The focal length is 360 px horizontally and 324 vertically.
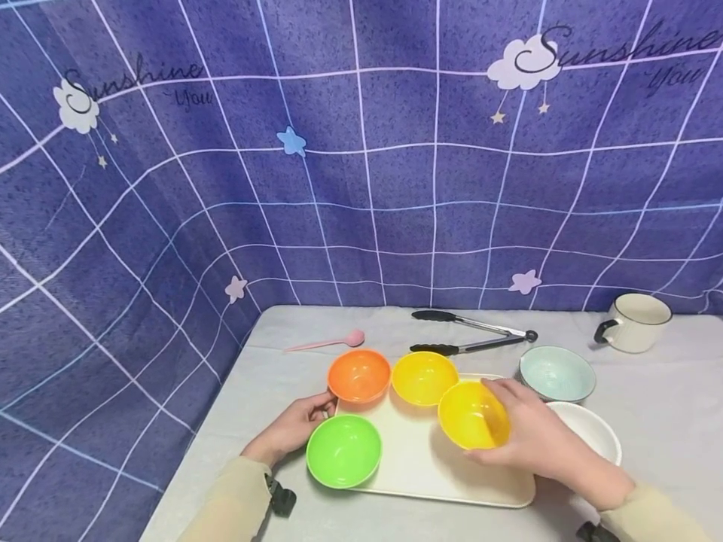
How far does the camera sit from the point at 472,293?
2.460 ft

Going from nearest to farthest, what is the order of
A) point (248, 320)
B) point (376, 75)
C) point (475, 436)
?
1. point (376, 75)
2. point (475, 436)
3. point (248, 320)

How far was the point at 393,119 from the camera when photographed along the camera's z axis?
19.70 inches

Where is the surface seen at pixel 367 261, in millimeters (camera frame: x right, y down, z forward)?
(12, -21, 708)

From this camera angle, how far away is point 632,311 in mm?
622

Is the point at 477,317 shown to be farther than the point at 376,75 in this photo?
Yes

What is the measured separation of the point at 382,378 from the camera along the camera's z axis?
0.65m

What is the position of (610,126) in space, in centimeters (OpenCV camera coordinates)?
(31.3, -20.2, 44.5)

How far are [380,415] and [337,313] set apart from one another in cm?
28.0

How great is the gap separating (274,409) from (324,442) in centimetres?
14.3

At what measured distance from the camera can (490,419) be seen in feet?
1.71

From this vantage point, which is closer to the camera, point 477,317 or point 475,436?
point 475,436

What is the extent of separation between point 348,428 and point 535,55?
1.935 feet

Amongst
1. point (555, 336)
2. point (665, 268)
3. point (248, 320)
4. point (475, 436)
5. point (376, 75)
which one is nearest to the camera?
point (376, 75)

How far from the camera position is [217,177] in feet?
2.04

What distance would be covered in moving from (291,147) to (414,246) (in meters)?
0.28

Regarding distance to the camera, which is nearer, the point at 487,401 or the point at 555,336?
the point at 487,401

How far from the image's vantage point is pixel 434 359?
61.2 cm

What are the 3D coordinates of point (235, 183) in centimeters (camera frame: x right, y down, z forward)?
(-21.8, -16.9, 62.5)

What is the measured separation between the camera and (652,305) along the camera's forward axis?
0.61 meters

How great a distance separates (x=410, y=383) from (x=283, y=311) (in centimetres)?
37.2

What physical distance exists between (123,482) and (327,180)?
1.880 ft

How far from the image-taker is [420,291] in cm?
77.2
